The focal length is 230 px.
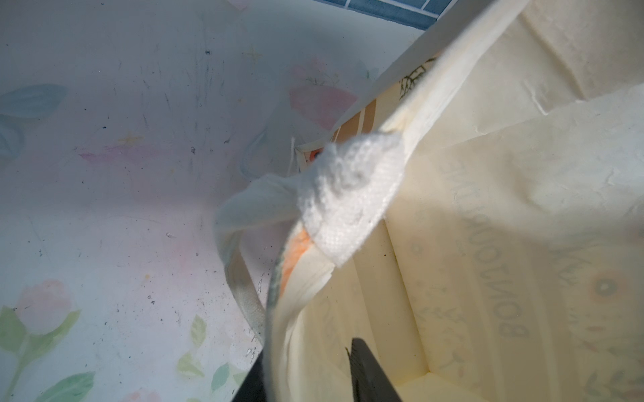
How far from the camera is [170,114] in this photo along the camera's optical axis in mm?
277

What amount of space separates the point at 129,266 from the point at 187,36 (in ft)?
0.90

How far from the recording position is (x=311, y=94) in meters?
0.35

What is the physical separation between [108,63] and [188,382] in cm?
34.3

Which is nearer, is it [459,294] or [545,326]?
[545,326]

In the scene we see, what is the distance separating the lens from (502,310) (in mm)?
234

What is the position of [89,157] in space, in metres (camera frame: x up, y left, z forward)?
(0.055, 0.242, 0.244)

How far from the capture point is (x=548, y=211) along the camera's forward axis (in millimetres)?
189

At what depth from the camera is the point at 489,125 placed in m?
0.17

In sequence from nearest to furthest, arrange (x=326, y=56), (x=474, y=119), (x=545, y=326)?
(x=474, y=119) < (x=545, y=326) < (x=326, y=56)

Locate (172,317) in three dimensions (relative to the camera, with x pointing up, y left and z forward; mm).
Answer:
(-103, 155, 246)

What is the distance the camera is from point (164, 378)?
23.5 cm

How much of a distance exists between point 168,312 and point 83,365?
7.8 centimetres

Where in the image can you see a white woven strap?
(351, 202)

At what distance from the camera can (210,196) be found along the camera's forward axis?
27.7 cm

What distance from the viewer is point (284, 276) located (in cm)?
6.8

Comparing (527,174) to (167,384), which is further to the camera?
(167,384)

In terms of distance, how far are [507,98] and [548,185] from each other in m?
0.08
